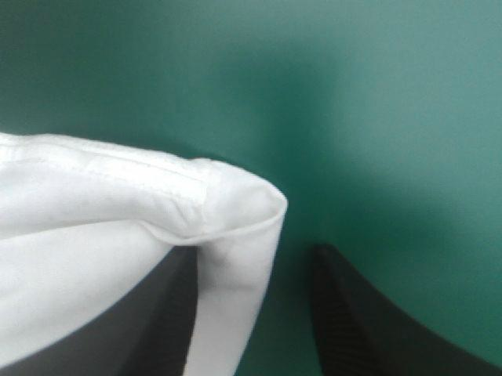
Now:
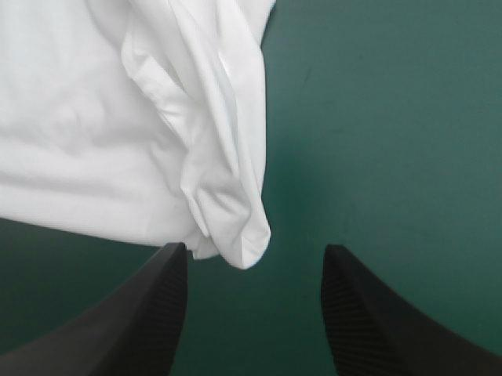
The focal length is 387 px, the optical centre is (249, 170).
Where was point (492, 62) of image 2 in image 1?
out of view
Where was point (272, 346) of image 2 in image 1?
out of view
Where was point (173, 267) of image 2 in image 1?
on the gripper
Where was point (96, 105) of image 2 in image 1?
out of view
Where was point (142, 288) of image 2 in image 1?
on the gripper
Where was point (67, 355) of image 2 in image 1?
on the gripper
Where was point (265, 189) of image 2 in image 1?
out of view
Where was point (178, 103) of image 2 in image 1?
out of view
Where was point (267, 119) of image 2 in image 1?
out of view
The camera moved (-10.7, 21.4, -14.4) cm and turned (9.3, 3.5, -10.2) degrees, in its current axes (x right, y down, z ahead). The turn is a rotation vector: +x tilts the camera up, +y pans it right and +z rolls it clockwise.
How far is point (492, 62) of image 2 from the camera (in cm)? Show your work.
Match in image 1: out of view, so can't triangulate
Depth by eye ≈ 26.4 cm
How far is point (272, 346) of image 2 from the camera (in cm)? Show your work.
Match in image 1: out of view, so can't triangulate
Depth by eye ≈ 28.3 cm
